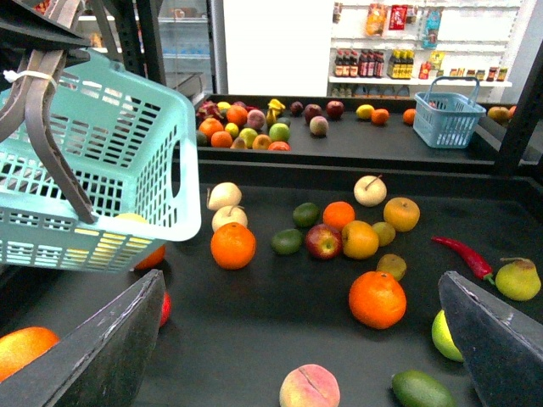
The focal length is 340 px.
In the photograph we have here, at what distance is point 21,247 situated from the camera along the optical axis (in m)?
0.403

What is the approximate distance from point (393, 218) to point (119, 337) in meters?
0.885

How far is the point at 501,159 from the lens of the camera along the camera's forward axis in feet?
3.460

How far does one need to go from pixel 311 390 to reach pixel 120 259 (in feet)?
1.045

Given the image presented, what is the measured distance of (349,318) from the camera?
0.640m

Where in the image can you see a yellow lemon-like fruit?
(131, 218)

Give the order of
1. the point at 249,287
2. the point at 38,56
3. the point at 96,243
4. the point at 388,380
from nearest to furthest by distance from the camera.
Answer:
the point at 38,56
the point at 96,243
the point at 388,380
the point at 249,287

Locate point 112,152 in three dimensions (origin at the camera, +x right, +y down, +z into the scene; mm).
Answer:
(-286, -100, 604)

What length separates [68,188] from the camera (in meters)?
0.293

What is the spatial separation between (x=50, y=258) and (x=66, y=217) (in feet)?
0.505

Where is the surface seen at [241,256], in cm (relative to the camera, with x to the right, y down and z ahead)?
(-6.4, 10.4, 72.0)

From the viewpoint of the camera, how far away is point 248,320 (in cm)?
63.2

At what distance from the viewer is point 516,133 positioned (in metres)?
0.997

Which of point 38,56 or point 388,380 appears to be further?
point 388,380

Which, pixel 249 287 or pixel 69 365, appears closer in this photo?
pixel 69 365

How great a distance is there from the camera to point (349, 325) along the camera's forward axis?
627 mm

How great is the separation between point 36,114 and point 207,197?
0.744 metres

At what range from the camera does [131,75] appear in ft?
1.723
